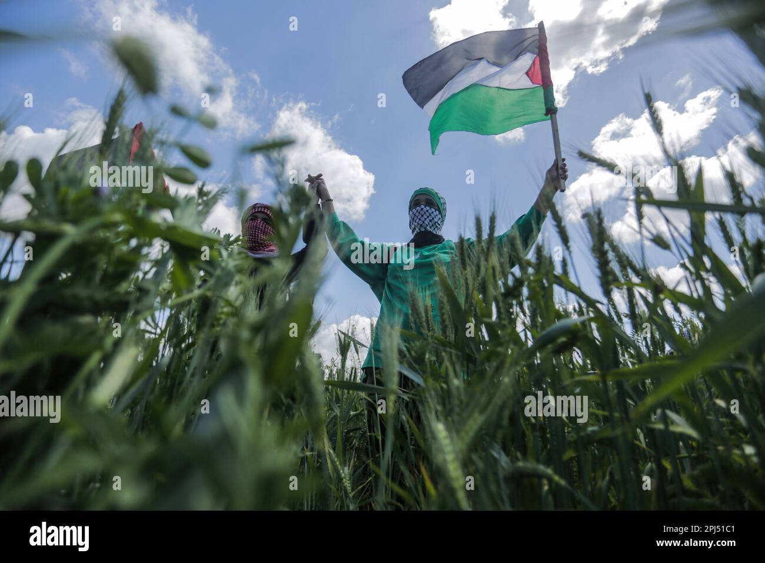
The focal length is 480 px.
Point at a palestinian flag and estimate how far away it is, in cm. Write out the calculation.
Pixel: (484, 83)
Edges: (412, 99), (548, 68)
Apparent span = sqrt((548 - 412)^2 + (99 - 68)^2) = 139 px
True span ≈ 72.0 cm
Distance = focal length * true span / apparent span = 480 * 72.0 / 139 = 248.6 cm
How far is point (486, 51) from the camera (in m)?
2.500
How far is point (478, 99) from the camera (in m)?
2.467
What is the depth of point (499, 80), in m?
2.457
